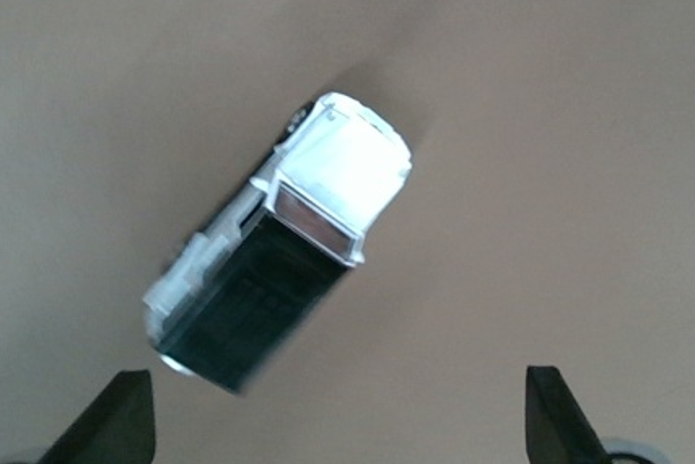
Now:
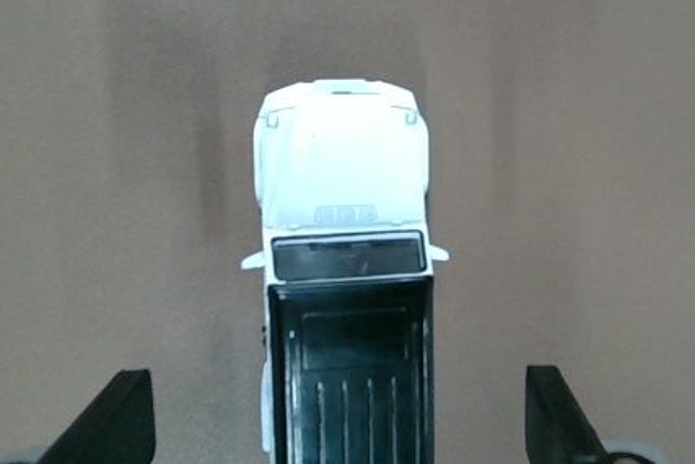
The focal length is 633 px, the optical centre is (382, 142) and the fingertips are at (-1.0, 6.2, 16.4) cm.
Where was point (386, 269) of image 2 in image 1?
[329, 245]
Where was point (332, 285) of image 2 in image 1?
[297, 234]
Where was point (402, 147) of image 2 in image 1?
[384, 183]
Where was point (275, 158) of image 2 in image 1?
[316, 137]
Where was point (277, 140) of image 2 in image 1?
[325, 128]
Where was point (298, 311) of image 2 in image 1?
[269, 234]
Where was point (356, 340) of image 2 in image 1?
[287, 272]
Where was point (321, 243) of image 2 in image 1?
[303, 203]
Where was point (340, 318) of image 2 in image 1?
[287, 254]
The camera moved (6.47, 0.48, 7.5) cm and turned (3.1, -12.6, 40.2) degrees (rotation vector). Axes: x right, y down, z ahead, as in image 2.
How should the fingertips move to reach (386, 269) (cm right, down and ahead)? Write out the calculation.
Match in image 1: (329, 245)
Lens distortion: small
Without the rotation = (329, 245) rotated by (-3.1, 12.6, -40.2) degrees = (551, 242)
Disparity in x = 551 - 386 = 165 px
Pixels from centre = 551 - 382 = 169 px
Depth = (focal length × move right - pixels from centre × move ahead) / disparity = (633 × 6.47 - 169 × 7.5) / 165 = (4095.51 - 1267.5) / 165 = 2828.01 / 165 = 17.1 cm
Right of the camera = (x - centre x) × depth / focal length = (386 - 382) × 17.1 / 633 = 0.1 cm
Down from the camera = (y - centre y) × depth / focal length = (269 - 142) × 17.1 / 633 = 3.4 cm
Offset = (right, down, depth) - fingertips = (0.1, 3.4, 17.1) - (-1.0, 6.2, 16.4) = (1.1, -2.8, 0.7) cm
Is that point where the fingertips would close? no
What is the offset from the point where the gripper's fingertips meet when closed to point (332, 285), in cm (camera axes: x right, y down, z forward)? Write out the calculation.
Match in image 1: (297, 234)
Lens distortion: small
Without the rotation = (297, 234) rotated by (-3.1, 12.6, -40.2) degrees = (518, 254)
Disparity in x = 518 - 332 = 186 px
Pixels from centre = 518 - 382 = 136 px
Depth = (focal length × move right - pixels from centre × move ahead) / disparity = (633 × 6.47 - 136 × 7.5) / 186 = (4095.51 - 1020) / 186 = 3075.51 / 186 = 16.5 cm
Right of the camera = (x - centre x) × depth / focal length = (332 - 382) × 16.5 / 633 = -1.3 cm
Down from the camera = (y - centre y) × depth / focal length = (285 - 142) × 16.5 / 633 = 3.7 cm
Offset = (right, down, depth) - fingertips = (-1.3, 3.7, 16.5) - (-1.0, 6.2, 16.4) = (-0.3, -2.5, 0.1) cm
Is that point where the fingertips would close? no
